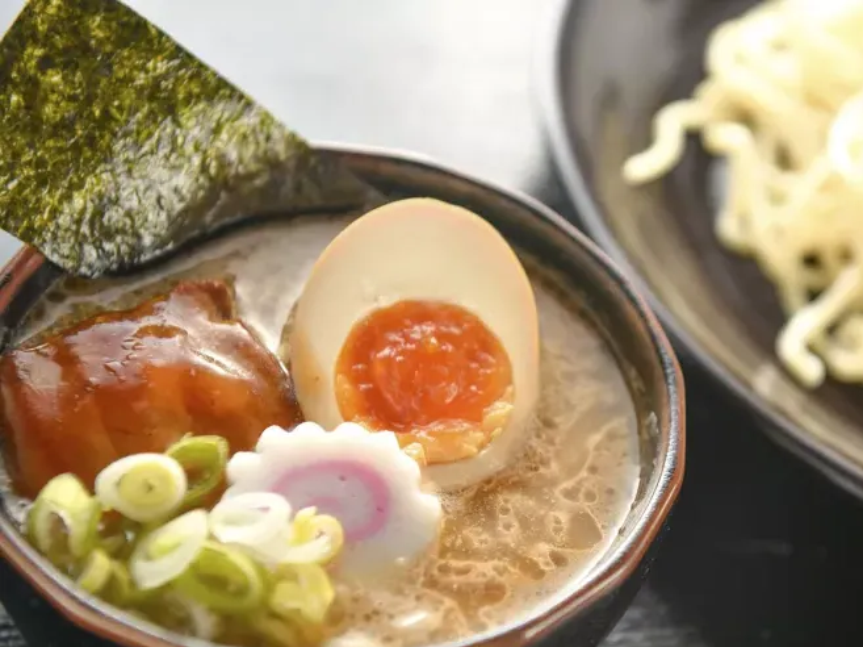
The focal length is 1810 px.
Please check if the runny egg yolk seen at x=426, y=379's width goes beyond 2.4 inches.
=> no
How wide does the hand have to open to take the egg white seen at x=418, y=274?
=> 1.7 inches
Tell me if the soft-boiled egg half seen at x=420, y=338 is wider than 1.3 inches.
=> yes
